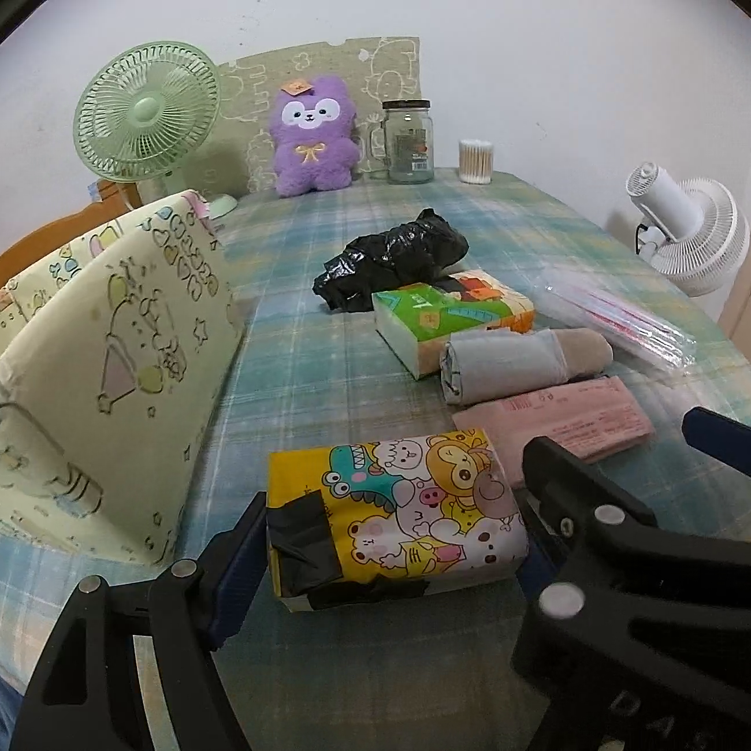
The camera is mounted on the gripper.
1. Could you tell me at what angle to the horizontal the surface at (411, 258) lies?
63 degrees
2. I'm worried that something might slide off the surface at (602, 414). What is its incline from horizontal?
3 degrees
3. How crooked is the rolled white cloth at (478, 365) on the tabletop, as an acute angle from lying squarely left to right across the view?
5 degrees
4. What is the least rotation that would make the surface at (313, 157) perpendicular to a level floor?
16 degrees
